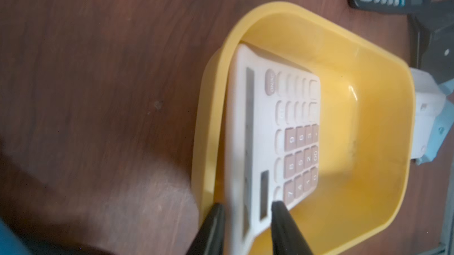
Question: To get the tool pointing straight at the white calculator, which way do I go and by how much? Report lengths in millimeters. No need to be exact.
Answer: Right: 15 mm / up: 40 mm.

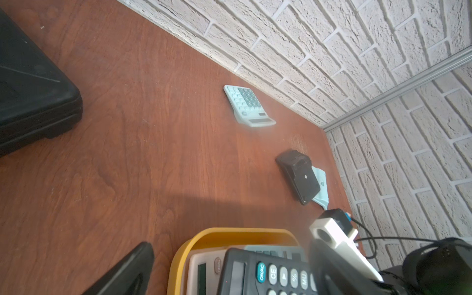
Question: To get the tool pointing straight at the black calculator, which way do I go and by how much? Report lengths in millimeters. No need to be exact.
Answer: Right: 25 mm / down: 104 mm.

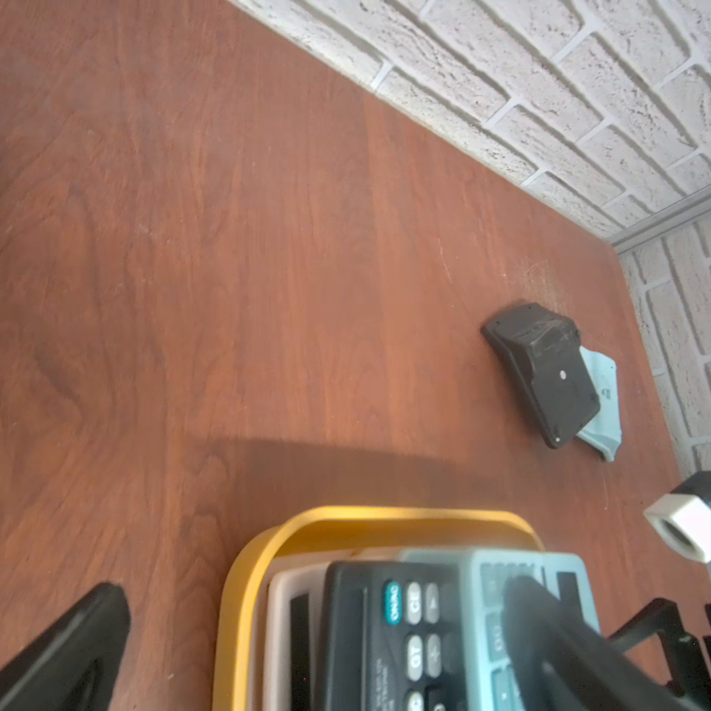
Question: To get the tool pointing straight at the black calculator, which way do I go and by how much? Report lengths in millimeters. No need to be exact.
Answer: Right: 33 mm / down: 92 mm.

